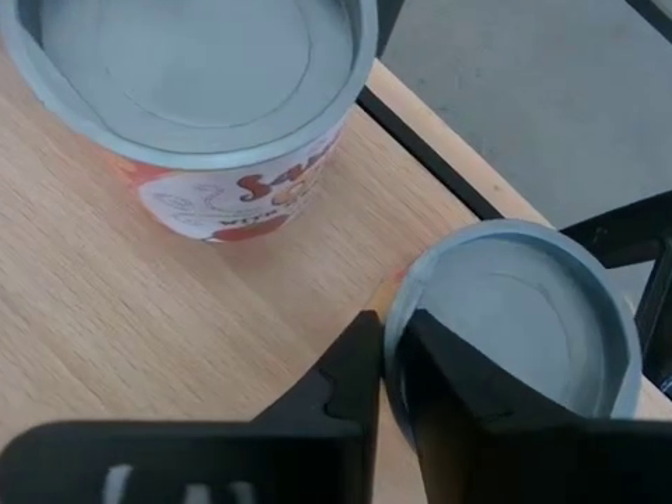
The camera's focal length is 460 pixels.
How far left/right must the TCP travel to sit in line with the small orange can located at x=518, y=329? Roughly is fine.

Approximately 31 mm right.

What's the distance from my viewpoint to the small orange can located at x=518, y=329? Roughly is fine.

Roughly 109 mm.

